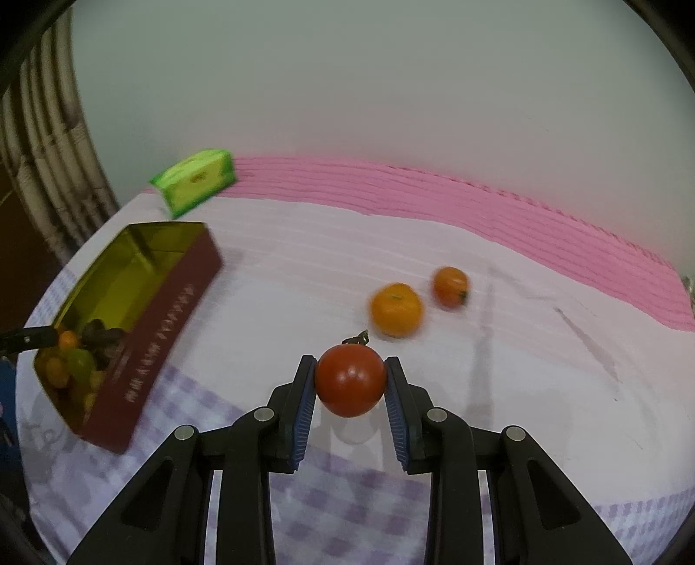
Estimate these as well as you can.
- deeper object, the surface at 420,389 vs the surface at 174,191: The surface at 174,191.
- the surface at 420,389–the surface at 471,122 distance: 36.6 centimeters.
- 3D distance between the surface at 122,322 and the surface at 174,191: 21.2 centimeters.
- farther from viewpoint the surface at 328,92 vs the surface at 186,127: The surface at 186,127.
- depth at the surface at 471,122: 28.8 centimeters.
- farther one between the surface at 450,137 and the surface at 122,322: The surface at 450,137.
